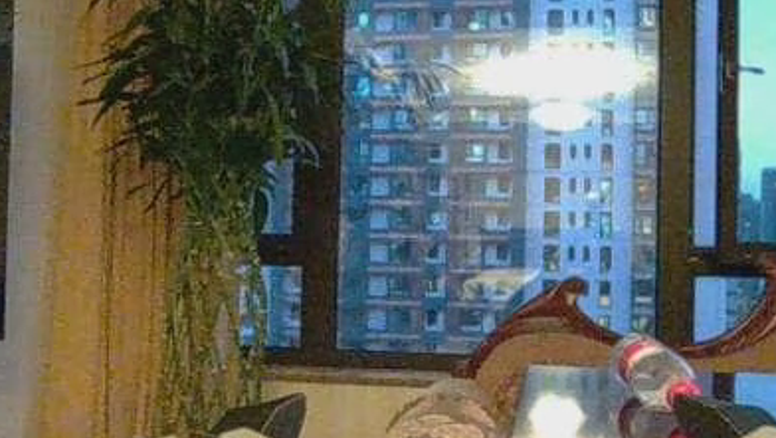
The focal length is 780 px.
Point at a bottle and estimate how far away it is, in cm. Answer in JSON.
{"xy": [644, 365], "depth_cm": 85.7}
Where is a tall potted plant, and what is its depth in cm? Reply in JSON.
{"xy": [214, 70], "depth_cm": 204.7}
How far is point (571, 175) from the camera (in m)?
2.97
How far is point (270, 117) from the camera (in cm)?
209.5
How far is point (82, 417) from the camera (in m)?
2.56
